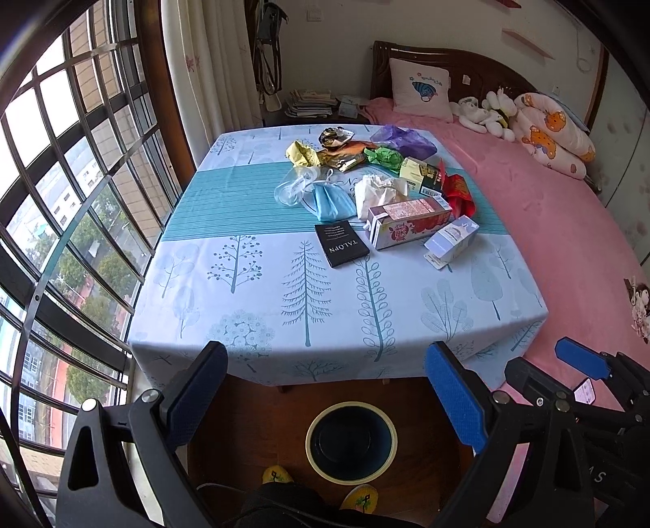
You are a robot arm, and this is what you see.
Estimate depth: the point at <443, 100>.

1064 millimetres

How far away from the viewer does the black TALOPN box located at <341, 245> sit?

359 millimetres

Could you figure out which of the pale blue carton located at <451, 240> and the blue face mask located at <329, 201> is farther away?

The blue face mask

